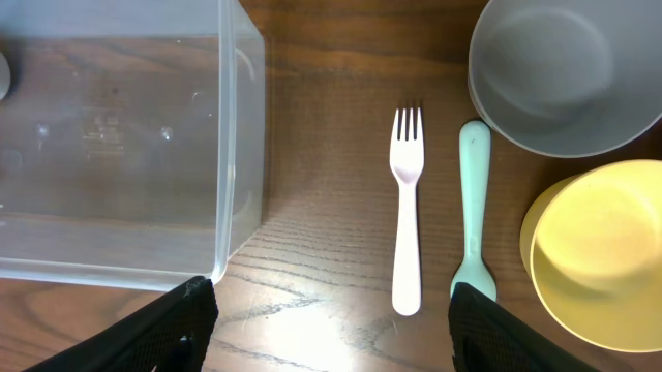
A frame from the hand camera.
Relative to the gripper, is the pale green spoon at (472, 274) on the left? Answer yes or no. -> No.
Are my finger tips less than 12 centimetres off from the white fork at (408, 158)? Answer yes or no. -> No.
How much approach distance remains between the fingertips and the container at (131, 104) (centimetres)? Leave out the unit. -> 21.6
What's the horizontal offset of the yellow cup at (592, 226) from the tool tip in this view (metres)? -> 0.194 right
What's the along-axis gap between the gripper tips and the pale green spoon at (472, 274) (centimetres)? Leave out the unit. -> 13.5
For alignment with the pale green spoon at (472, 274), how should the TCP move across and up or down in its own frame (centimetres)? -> 11.0 right, 9.9 down
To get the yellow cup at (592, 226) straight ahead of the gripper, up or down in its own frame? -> down
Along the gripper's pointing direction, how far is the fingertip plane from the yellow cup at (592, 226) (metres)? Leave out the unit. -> 0.140
